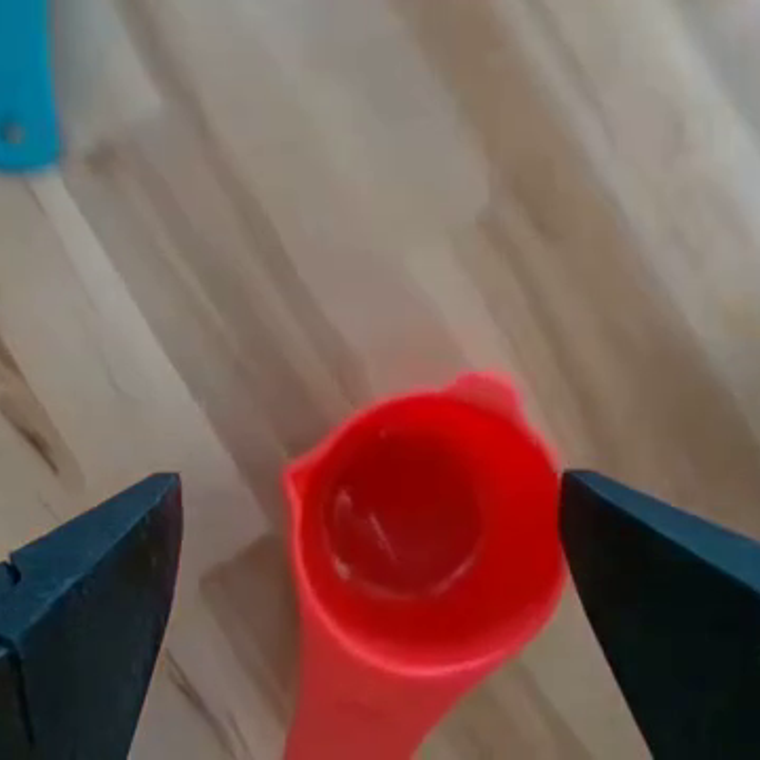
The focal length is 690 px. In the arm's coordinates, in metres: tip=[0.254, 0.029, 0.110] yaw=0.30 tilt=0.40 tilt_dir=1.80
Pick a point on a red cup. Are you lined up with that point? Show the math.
Red cup: pixel (427, 537)
Where the gripper would land: (336, 455)
Offset right in the picture: about 0.032 m
Offset up in the picture: about -0.028 m
Picture right, in the arm's axes = (cos(yaw), sin(yaw)) = (cos(0.30), sin(0.30)) = (0.955, 0.296)
Picture up, in the arm's axes = (-sin(yaw), cos(yaw)) = (-0.296, 0.955)
Move = offset right * picture right + offset up * picture up = 0.032 * (0.955, 0.296) + (-0.028) * (-0.296, 0.955) = (0.039, -0.017) m
New position = tip + move = (0.254, 0.029) + (0.039, -0.017) = (0.293, 0.012) m
Length of the move = sqrt(0.039^2 + (-0.017)^2) = 0.043 m
Lined up (within 0.02 m)? 0.043 >= 0.02, so no
